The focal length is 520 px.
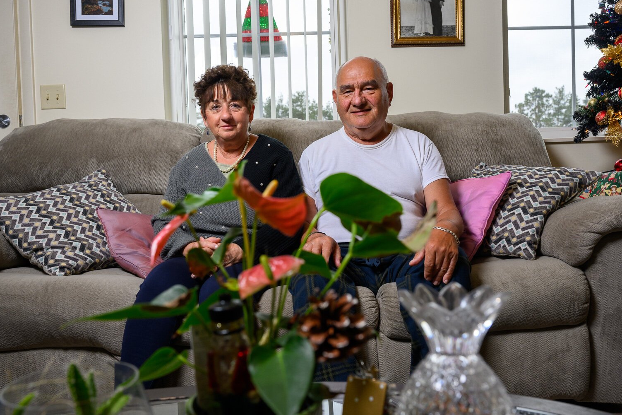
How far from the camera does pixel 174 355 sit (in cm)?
56

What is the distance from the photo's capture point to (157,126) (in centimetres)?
220

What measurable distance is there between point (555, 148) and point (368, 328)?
2527 millimetres

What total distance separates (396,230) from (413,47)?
2329 mm

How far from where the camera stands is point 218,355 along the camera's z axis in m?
0.54

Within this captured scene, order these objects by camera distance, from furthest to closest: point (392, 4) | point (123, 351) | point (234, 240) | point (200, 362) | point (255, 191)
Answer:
point (392, 4), point (234, 240), point (123, 351), point (200, 362), point (255, 191)

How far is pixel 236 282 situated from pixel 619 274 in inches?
58.3

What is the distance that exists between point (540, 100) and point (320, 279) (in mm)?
2094

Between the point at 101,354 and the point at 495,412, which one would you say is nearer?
the point at 495,412

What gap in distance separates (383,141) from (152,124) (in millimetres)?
1019

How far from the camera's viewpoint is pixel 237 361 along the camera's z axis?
532mm

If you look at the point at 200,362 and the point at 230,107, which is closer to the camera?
the point at 200,362

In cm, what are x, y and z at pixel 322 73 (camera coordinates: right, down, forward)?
(6, -72, 278)

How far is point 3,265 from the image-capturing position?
179cm

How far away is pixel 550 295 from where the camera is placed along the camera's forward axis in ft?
5.01

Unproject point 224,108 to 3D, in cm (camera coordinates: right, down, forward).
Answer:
(-30, -34, 179)

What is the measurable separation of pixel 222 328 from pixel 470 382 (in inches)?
10.1

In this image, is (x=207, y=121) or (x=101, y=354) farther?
(x=207, y=121)

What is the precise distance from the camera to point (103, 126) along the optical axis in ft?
7.21

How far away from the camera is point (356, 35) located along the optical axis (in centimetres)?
267

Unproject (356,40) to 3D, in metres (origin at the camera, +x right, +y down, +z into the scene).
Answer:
(0.24, -0.87, 2.67)

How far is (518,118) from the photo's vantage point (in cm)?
224

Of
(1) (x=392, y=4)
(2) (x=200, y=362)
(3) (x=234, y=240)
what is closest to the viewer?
(2) (x=200, y=362)
